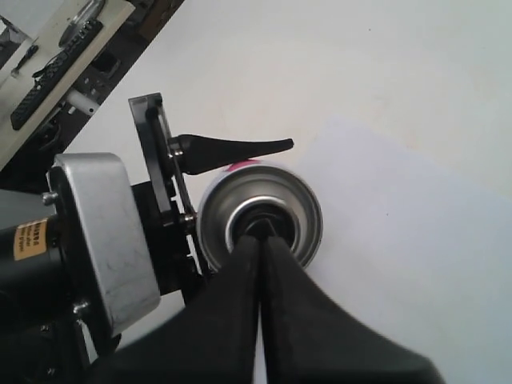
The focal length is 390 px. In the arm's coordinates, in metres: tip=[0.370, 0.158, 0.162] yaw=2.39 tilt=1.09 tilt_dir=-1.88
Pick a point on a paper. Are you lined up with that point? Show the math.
Paper: pixel (413, 258)
Where the gripper would land if lowered vertically: (439, 360)
Gap right in the image ≈ -0.003 m
Gap up in the image ≈ 0.066 m
Image right, in the arm's axes = (cos(yaw), sin(yaw)) = (cos(2.39), sin(2.39)) = (-0.731, 0.683)
Image up, in the arm's axes = (-sin(yaw), cos(yaw)) = (-0.683, -0.731)
Move = gap right × image right + gap up × image up = -0.003 × (-0.731, 0.683) + 0.066 × (-0.683, -0.731) = (-0.043, -0.050) m
Goal = tip + move = (0.370, 0.158) + (-0.043, -0.050) = (0.327, 0.108) m
Length of the move = √((-0.043)² + (-0.050)²) = 0.066 m
Lined up (within 0.02 m)? 0.066 ≥ 0.02, so no
